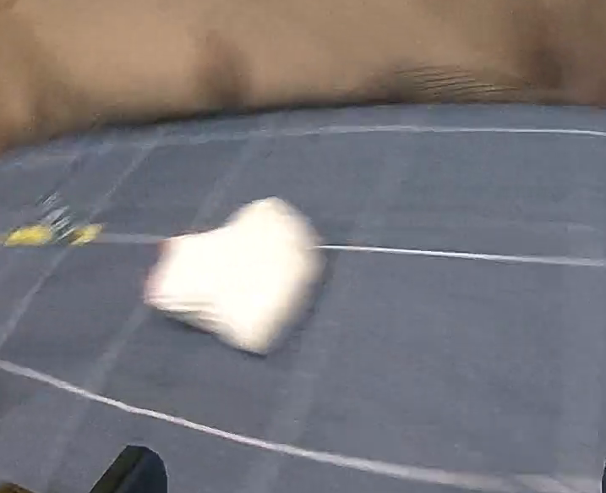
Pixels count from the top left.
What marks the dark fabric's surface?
Pale, widely spaced lines
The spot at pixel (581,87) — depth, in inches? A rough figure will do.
13in.
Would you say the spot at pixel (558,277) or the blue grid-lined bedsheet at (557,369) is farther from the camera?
The spot at pixel (558,277).
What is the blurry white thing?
It looks like a crumpled, soft white item, possibly a cloth.
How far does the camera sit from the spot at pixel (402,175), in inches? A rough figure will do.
13in.
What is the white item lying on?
It is on a grey-blue surface that looks like fabric.
